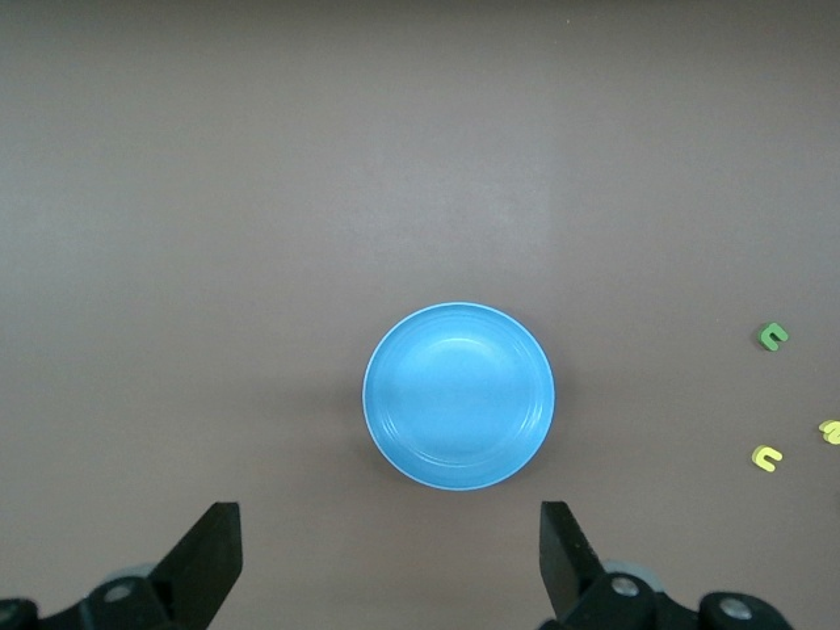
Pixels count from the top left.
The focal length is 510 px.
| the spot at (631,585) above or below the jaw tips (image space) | below |
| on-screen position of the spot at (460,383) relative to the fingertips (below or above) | above |
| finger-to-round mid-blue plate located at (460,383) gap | 14.9 inches |
